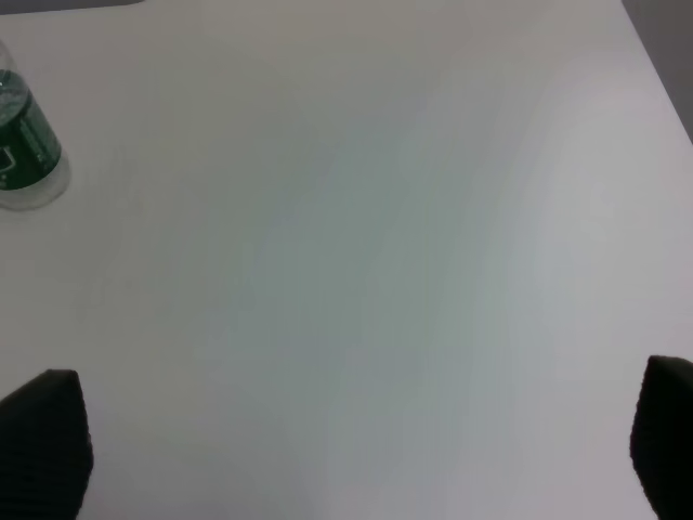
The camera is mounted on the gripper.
1. How close are the fingertips to the bottle, distance-wise in centimetres? Return JSON.
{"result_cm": 31.4}
